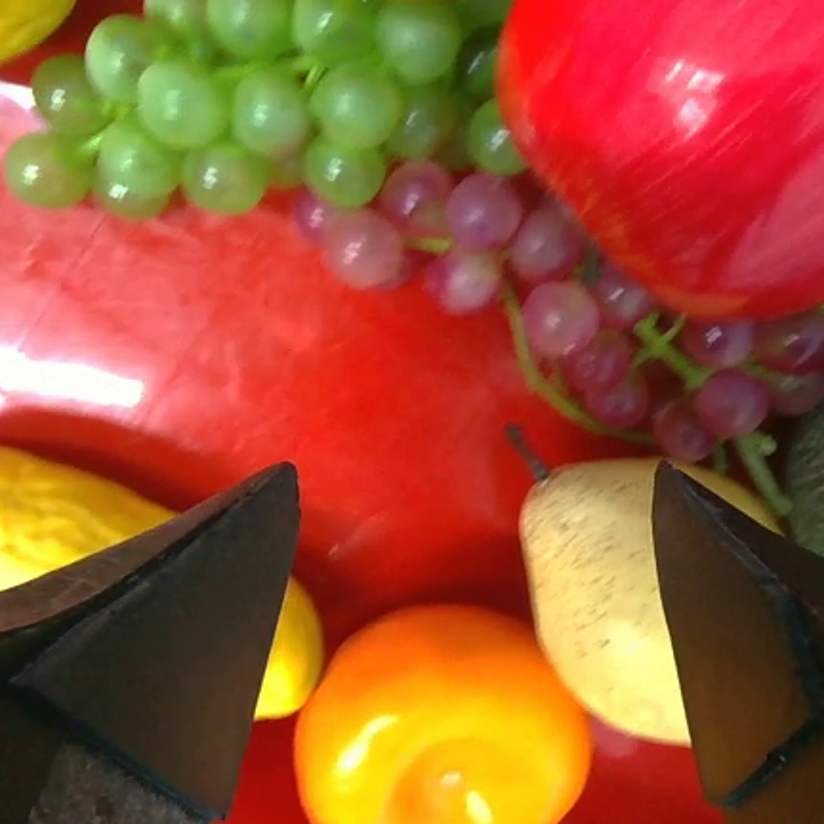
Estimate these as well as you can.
If two balls were rolled at equal speed straight from the camera, one to the fake fruits at (x=750, y=109) and one to the pear at (x=607, y=596), which object would be hit first, the pear at (x=607, y=596) or the fake fruits at (x=750, y=109)? Return JSON.
=> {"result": "the fake fruits"}
In 'the pear at (x=607, y=596) is ___ the camera than the fake fruits at (x=750, y=109)', which phrase, closer to or farther from, would make the sentence wrong? Return JSON.
=> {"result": "closer to"}
If the image is revealed gradually from the bottom up, which of the pear at (x=607, y=596) or the fake fruits at (x=750, y=109) appears first? Return JSON.
=> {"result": "the pear"}
